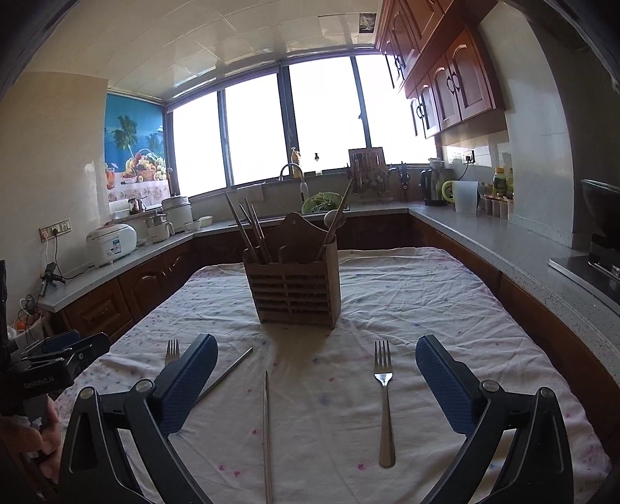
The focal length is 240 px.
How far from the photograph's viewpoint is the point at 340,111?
177.3cm

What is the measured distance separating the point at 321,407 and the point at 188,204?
1993 mm

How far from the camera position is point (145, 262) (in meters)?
1.065

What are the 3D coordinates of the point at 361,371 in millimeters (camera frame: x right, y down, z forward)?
(59, 134, 279)

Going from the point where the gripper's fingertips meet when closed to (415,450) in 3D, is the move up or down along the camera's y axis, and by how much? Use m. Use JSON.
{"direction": "down", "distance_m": 0.134}

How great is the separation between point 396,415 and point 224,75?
2.721 meters

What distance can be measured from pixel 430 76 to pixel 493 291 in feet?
4.379

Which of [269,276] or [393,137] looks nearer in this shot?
[269,276]

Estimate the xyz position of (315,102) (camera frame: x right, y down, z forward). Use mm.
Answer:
(3, -1461, 1773)

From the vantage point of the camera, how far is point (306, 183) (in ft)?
6.012

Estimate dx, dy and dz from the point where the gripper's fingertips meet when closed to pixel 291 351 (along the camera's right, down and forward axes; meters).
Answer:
(-0.035, 0.090, 0.209)

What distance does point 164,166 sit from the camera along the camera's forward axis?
6.464 feet

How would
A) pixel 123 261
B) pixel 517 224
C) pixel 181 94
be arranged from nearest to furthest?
pixel 517 224 → pixel 123 261 → pixel 181 94

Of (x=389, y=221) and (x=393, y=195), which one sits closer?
(x=389, y=221)

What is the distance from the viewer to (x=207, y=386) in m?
0.272

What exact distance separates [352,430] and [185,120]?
2812 mm

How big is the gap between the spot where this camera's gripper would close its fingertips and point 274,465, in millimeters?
160

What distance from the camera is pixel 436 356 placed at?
85 mm

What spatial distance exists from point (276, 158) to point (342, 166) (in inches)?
23.70

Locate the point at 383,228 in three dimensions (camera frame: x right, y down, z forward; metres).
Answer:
(0.398, -0.215, 1.331)

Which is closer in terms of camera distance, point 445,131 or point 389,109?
point 445,131

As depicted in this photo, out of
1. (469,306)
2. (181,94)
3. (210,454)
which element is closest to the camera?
(210,454)

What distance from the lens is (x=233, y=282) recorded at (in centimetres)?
64.1

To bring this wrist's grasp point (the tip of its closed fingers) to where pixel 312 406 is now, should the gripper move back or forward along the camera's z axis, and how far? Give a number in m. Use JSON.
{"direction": "forward", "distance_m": 0.107}

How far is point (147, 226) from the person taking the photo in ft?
4.537

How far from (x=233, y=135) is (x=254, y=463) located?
2422 mm

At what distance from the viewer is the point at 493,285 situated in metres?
0.466
